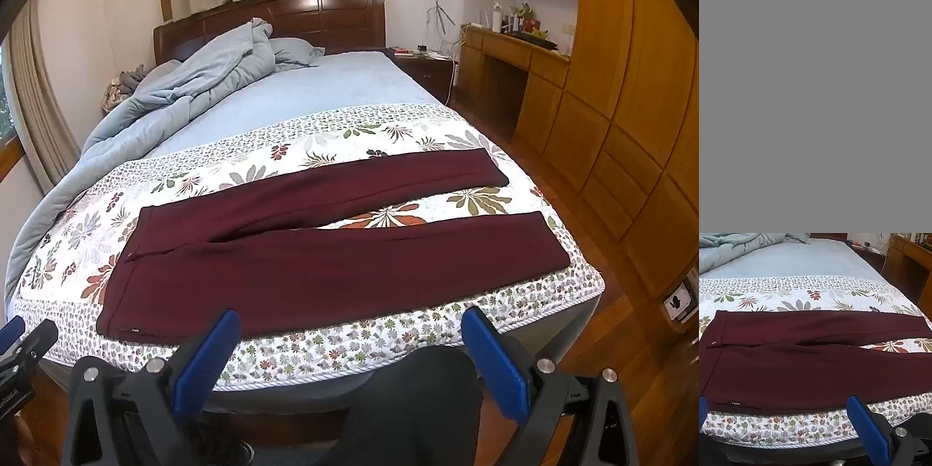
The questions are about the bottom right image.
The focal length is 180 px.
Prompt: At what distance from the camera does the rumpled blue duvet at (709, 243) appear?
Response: 852 millimetres.

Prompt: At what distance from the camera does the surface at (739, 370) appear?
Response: 373 millimetres.

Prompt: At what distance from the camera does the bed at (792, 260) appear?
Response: 1025 millimetres.

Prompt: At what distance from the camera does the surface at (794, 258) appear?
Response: 1053 millimetres.

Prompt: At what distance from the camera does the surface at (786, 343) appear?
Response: 451 millimetres.

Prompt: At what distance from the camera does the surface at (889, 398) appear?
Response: 402 millimetres.

